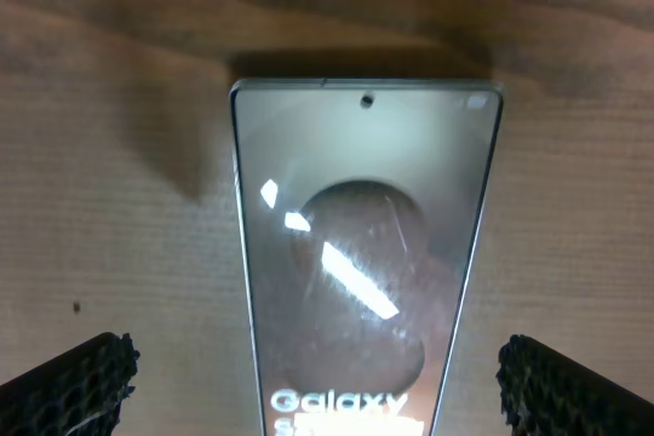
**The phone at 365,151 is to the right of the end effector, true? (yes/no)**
Yes.

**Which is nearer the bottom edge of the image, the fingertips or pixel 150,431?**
Pixel 150,431.

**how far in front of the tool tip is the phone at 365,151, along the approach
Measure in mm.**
About 42 mm.

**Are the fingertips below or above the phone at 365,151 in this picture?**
Below.

